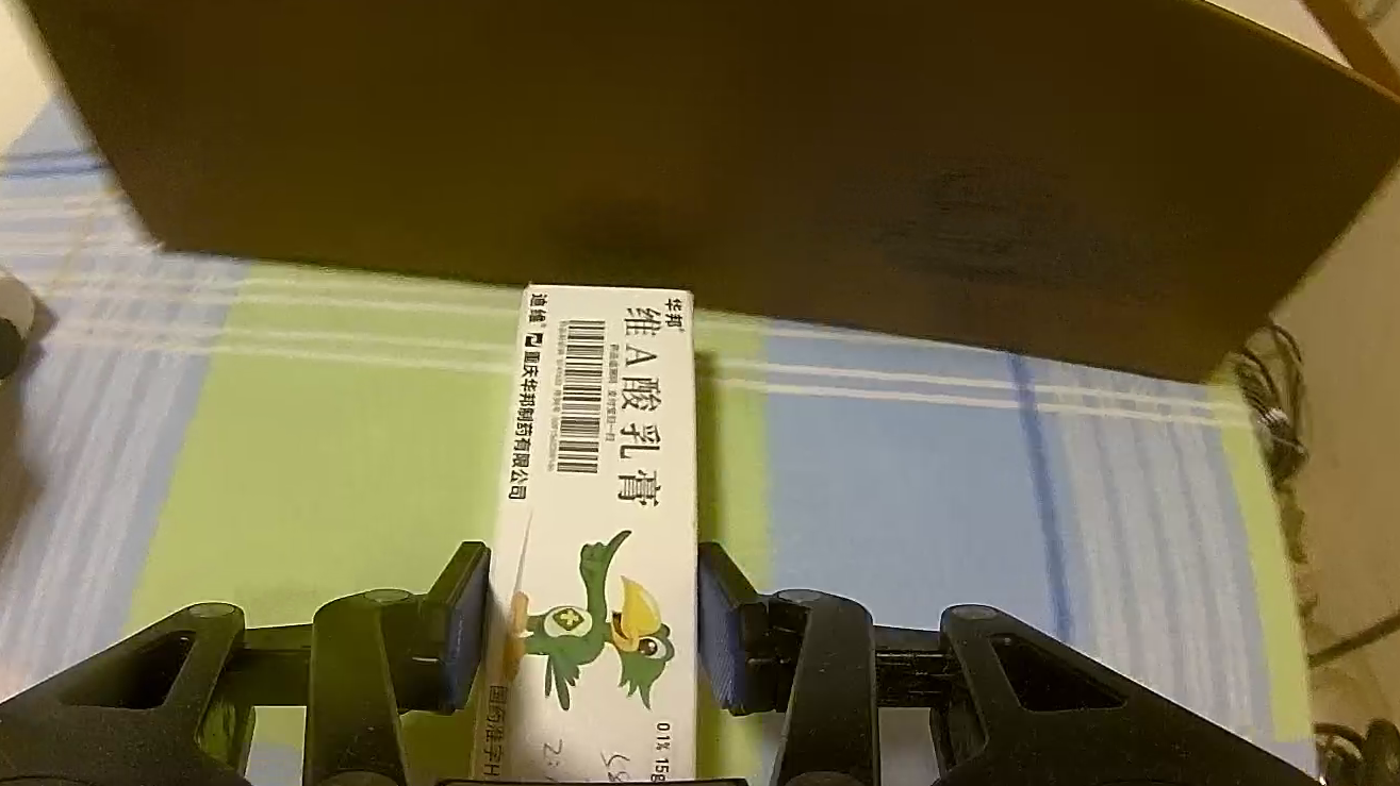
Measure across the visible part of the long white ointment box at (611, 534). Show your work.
Real span: about 3.4 cm
Edge pixels: (496, 532), (698, 537)
Apparent span = sqrt((698 - 496)^2 + (537 - 532)^2) = 202 px
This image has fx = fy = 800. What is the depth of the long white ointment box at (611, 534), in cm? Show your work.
Depth = focal length * real span / apparent span = 800 * 3.4 / 202 = 13.5 cm
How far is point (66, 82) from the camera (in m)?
0.164
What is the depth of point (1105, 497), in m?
0.178
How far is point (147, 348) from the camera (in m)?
0.205
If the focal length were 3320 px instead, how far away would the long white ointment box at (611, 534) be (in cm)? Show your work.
Depth = focal length * real span / apparent span = 3320 * 3.4 / 202 = 55.9 cm
